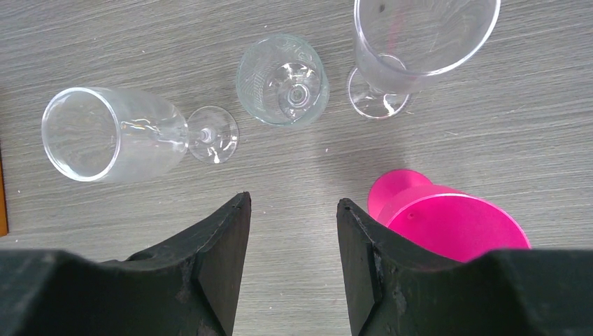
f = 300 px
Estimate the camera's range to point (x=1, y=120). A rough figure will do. 41 centimeters.
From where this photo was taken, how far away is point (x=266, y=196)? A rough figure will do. 36 centimeters.
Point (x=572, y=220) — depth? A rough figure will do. 30 centimeters.
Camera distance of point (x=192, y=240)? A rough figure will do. 9 centimeters.
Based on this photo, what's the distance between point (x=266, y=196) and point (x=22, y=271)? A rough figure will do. 32 centimeters.
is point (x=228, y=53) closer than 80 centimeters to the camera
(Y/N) Y.
